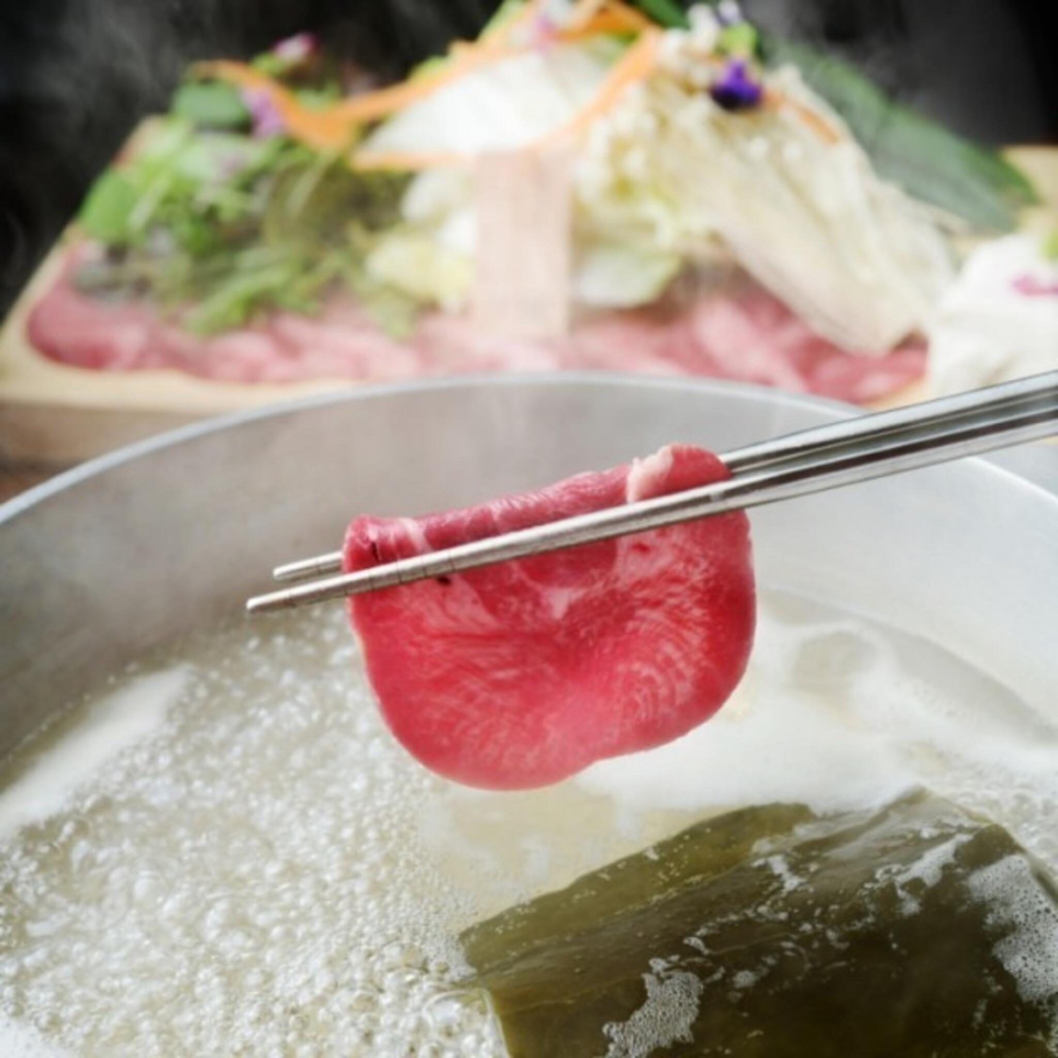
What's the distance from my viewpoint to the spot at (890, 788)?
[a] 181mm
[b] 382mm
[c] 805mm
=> b
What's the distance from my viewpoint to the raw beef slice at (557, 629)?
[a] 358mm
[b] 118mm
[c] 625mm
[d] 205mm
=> a
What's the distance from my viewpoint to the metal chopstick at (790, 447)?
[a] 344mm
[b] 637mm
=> a
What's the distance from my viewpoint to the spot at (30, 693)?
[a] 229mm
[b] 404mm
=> b
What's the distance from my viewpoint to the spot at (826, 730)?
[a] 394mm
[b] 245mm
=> a
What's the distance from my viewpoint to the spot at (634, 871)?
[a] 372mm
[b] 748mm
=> a
